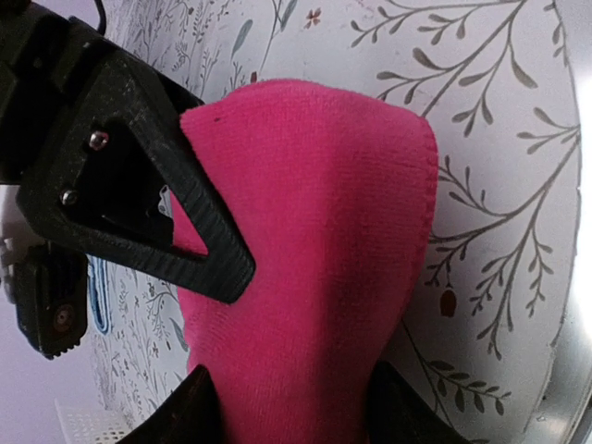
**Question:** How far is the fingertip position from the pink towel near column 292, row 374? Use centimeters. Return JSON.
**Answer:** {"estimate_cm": 3.2}

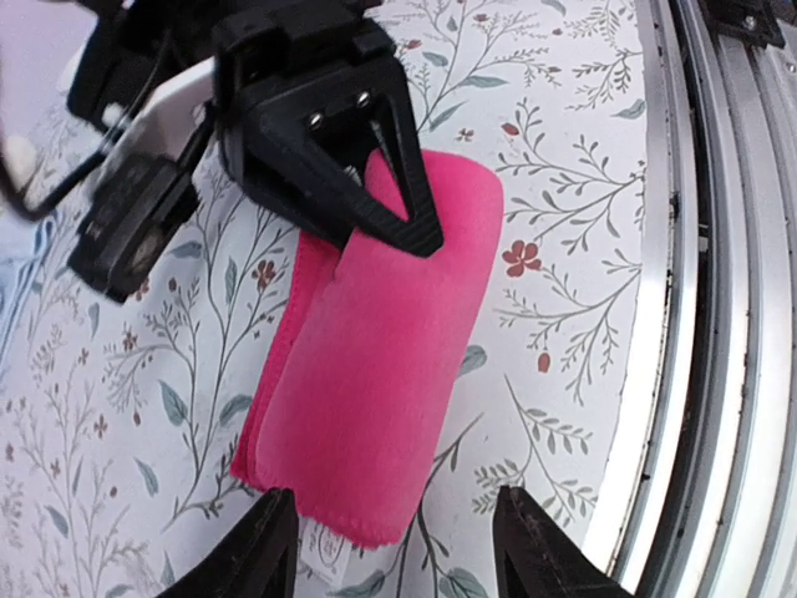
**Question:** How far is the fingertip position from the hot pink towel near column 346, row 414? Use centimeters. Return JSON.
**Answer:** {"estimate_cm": 3.7}

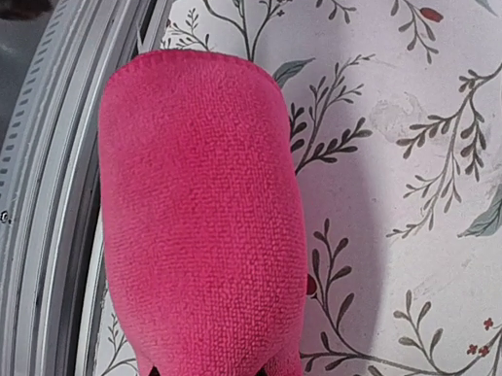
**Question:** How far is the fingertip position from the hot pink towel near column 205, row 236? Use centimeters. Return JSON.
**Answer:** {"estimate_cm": 4.7}

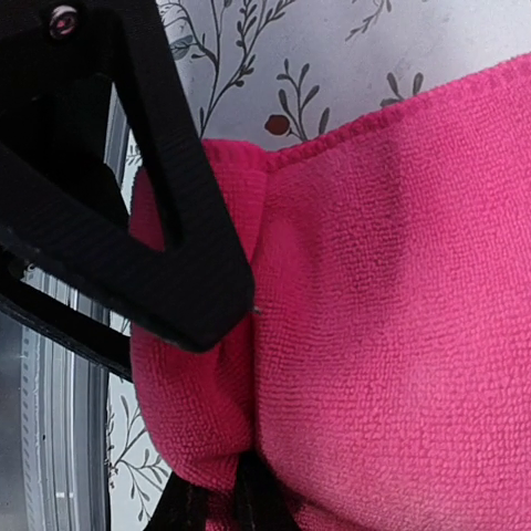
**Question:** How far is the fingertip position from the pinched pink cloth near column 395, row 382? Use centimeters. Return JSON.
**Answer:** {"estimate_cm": 5.5}

